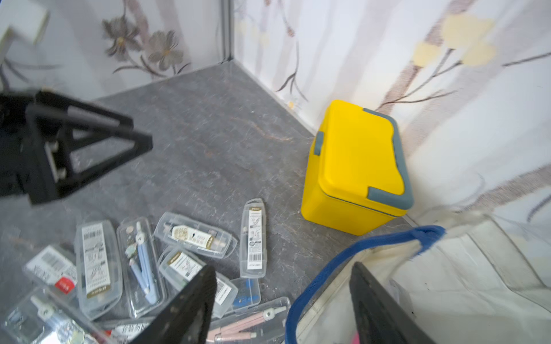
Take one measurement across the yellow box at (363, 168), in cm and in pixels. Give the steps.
True size: about 24.5 cm
Edges: (345, 231), (380, 113)
Size in pixels = sqrt((380 - 345)^2 + (231 - 113)^2) = 123 px
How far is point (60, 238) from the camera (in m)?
0.32
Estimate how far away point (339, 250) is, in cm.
40.2
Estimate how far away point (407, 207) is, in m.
0.31
